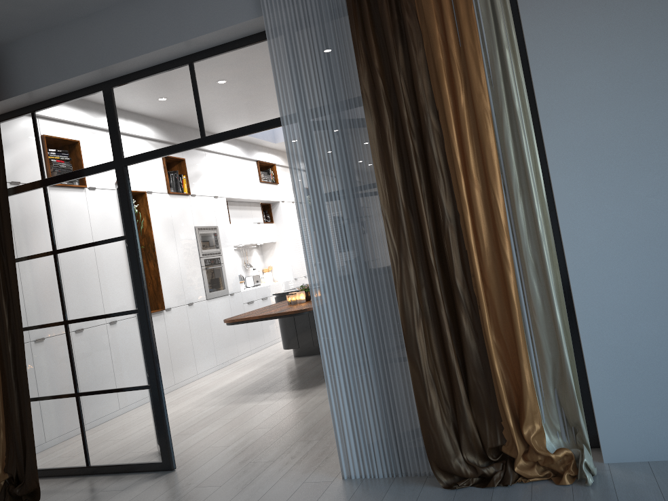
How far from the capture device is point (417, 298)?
3092 millimetres

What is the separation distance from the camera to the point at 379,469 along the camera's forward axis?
10.9ft

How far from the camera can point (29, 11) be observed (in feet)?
12.3

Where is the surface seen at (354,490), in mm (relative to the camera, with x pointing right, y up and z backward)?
(110, -1270, -3224)

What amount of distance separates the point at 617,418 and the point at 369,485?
1308 millimetres

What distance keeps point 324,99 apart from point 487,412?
1878 millimetres

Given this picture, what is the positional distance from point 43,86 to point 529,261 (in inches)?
131

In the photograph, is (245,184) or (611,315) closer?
(611,315)

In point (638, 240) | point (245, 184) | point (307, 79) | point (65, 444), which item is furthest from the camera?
point (245, 184)

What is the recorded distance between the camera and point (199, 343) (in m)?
7.81

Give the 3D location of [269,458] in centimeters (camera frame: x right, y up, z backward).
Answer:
(-43, -137, -401)

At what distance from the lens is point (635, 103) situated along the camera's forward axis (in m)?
2.88

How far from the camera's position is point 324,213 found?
11.2 feet

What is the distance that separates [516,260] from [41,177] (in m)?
3.39

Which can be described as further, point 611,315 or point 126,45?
point 126,45

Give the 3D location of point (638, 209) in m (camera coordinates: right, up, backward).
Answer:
(1.47, 0.20, -2.90)

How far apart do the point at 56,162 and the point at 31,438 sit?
189 cm

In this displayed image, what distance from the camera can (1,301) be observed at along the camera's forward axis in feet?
13.3

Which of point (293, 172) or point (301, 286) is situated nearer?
point (293, 172)

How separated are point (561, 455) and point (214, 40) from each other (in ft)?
10.0

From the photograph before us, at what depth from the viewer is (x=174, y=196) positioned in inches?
307

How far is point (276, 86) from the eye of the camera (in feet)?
11.4

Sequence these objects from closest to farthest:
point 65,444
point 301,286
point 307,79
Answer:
point 307,79 → point 65,444 → point 301,286
